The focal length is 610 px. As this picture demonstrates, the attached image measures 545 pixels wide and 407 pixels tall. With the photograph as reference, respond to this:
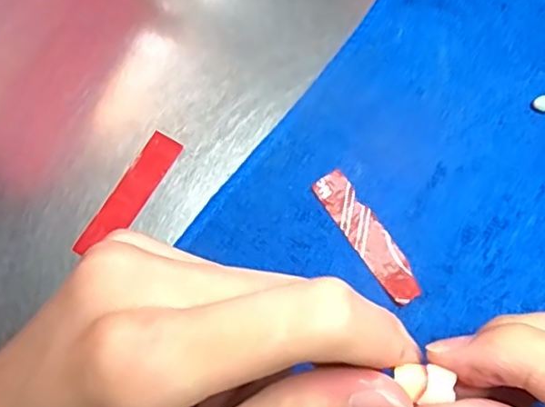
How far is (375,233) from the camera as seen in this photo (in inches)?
9.50

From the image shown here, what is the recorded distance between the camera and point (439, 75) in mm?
264

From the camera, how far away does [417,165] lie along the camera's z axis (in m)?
0.252

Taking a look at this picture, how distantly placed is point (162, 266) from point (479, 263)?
14.1cm

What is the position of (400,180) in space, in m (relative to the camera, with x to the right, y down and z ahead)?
(0.053, -0.010, 0.250)

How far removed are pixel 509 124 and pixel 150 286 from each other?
179mm

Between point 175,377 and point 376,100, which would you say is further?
point 376,100

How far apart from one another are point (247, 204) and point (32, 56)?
0.160 m

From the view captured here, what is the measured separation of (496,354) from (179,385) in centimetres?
7.4

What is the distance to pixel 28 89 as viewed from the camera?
1.081 ft

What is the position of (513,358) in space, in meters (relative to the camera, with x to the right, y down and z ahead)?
(0.056, 0.036, 0.142)

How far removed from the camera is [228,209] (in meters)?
0.243

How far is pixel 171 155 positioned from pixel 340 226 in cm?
7.5

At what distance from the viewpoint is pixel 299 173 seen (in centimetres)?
24.9

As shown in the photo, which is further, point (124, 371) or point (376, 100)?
point (376, 100)

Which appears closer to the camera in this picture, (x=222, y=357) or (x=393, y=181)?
(x=222, y=357)

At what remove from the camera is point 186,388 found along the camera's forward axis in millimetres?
132

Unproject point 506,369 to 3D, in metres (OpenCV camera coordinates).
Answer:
(0.055, 0.039, 0.142)

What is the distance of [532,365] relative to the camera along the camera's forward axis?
0.140 m

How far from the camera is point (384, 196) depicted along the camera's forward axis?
0.247m

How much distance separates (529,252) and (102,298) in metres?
0.172
